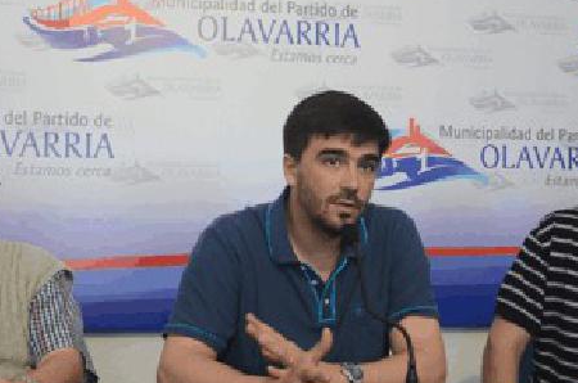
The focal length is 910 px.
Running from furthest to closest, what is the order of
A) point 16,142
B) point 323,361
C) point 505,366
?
1. point 16,142
2. point 505,366
3. point 323,361

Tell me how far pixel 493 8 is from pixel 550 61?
0.89 ft

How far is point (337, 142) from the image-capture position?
1.90 meters

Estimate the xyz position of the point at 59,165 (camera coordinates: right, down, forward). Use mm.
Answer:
(-696, -80, 2755)

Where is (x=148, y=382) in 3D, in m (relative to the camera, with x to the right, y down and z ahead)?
(-0.44, 0.60, 2.84)

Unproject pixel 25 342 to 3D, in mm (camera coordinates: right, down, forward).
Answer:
(-578, 330, 1982)

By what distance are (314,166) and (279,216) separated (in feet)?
0.51

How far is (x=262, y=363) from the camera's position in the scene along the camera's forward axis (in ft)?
6.23

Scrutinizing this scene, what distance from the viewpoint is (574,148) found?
316cm

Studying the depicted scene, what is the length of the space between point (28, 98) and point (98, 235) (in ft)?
1.52

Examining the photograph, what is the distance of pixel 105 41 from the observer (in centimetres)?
279

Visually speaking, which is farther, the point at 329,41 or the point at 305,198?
the point at 329,41

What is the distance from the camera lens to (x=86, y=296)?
2.77 metres

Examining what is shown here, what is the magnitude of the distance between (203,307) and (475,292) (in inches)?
58.0

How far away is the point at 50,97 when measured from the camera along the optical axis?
9.03 feet

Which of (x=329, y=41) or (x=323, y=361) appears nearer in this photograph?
(x=323, y=361)

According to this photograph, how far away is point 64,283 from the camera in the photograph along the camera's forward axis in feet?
6.79

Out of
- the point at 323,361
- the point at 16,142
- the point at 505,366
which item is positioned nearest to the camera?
the point at 323,361

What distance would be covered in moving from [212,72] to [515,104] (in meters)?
1.05

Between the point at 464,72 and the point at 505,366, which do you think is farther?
the point at 464,72

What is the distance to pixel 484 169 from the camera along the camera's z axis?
3087mm

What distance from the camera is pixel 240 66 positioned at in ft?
9.49

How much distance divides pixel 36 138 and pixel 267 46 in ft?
2.55
